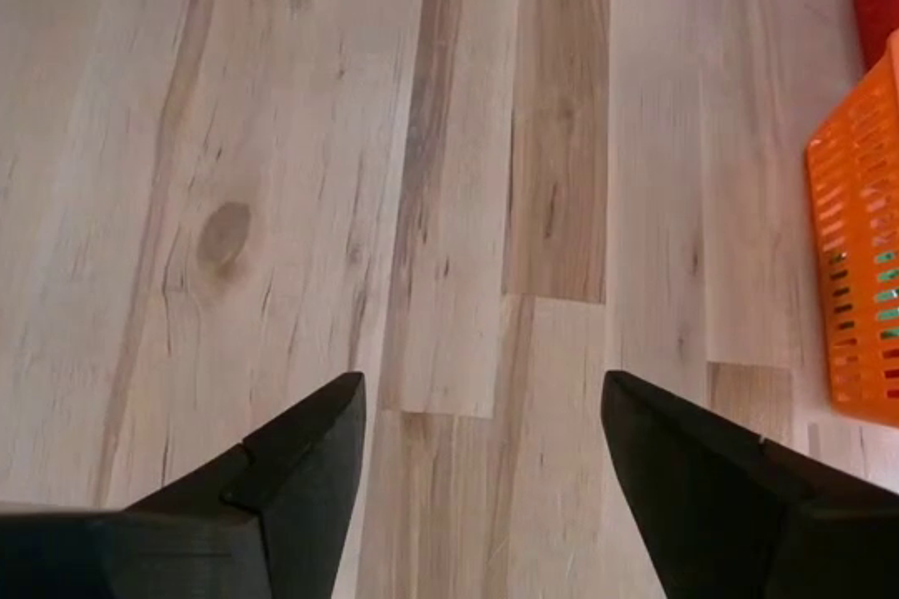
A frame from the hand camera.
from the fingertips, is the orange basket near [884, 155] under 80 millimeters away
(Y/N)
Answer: N
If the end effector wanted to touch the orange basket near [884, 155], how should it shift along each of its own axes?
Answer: 154 millimeters right; 36 millimeters up; 110 millimeters forward
